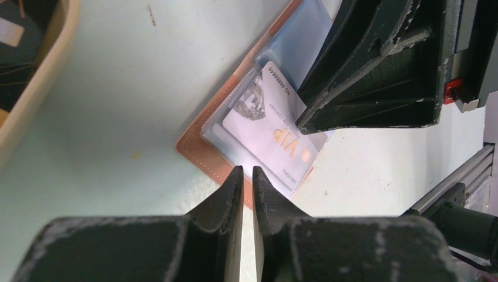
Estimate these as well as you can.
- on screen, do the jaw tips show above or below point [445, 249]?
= Above.
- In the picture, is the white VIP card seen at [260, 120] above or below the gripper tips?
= Above.
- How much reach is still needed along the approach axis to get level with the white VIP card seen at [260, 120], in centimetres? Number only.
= 3.8
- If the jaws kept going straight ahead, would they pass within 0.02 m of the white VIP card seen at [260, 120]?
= Yes.
